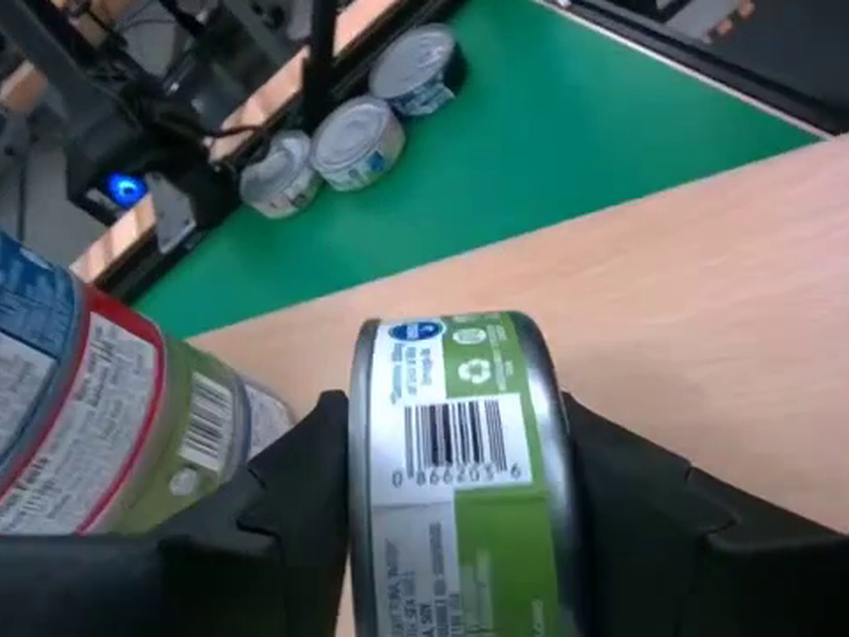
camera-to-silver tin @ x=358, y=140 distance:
50.1cm
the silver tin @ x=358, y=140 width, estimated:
8.1cm
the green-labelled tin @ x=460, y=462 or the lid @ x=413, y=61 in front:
the green-labelled tin
